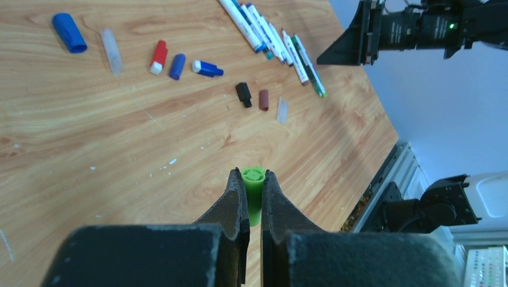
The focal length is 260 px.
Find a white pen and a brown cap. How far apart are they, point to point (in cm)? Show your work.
White pen: pixel (299, 66), depth ≈ 45.2 cm
Brown cap: pixel (263, 92), depth ≈ 37.3 cm
Gap in the image plane ≈ 9.0 cm
Depth gap = 45.2 - 37.3 = 7.9 cm
Total distance = √(gap in the image plane² + depth gap²) = √(9.0² + 7.9²) = 12.0 cm
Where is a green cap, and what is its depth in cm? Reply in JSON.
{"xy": [253, 173], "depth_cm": 13.6}
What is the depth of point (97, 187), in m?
0.213
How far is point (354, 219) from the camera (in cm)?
44.7
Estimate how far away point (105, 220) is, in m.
0.210
